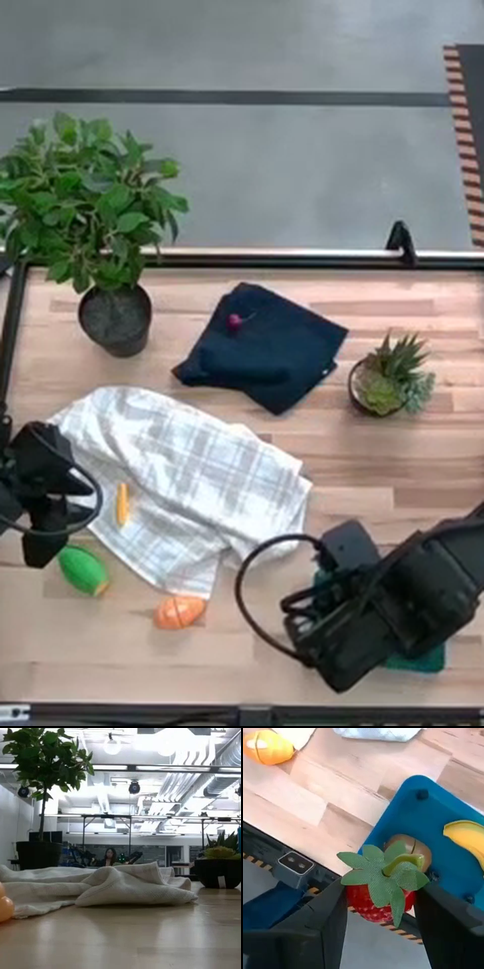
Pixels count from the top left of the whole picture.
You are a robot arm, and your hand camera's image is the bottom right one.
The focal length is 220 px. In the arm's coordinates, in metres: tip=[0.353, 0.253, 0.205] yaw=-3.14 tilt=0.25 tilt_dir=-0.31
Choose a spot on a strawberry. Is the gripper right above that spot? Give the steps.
Strawberry: at (379, 896)
Going straight down, the gripper lands at: (383, 884)
Offset right in the image ≈ 0.002 m
Offset up in the image ≈ 0.004 m
Image right, in the arm's axes = (cos(yaw), sin(yaw)) = (cos(-3.14), sin(-3.14)) = (-1.000, -0.002)
Image up, in the arm's axes = (-sin(yaw), cos(yaw)) = (0.002, -1.000)
Move = offset right · image right + offset up · image up = 0.002 · (-1.000, -0.002) + 0.004 · (0.002, -1.000) = (-0.002, -0.004) m
New position = tip + move = (0.353, 0.253) + (-0.002, -0.004) = (0.351, 0.249) m
Distance to move = √((-0.002)² + (-0.004)²) = 0.004 m
Lined up (within 0.02 m)? 0.004 < 0.02, so yes
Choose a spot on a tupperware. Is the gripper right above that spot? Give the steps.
Tupperware: at (459, 871)
Going straight down, the gripper lands at: (383, 884)
Offset right in the image ≈ 0.078 m
Offset up in the image ≈ -0.069 m (as if seen from straight overhead; perspective puts the point's pixel above the landing spot)
Image right, in the arm's axes = (cos(yaw), sin(yaw)) = (cos(-3.14), sin(-3.14)) = (-1.000, -0.002)
Image up, in the arm's axes = (-sin(yaw), cos(yaw)) = (0.002, -1.000)
Move = offset right · image right + offset up · image up = 0.078 · (-1.000, -0.002) + (-0.069) · (0.002, -1.000) = (-0.078, 0.069) m
New position = tip + move = (0.353, 0.253) + (-0.078, 0.069) = (0.275, 0.322) m
Distance to move = √((-0.078)² + 0.069²) = 0.104 m
Lined up (within 0.02 m)? 0.104 ≥ 0.02, so no
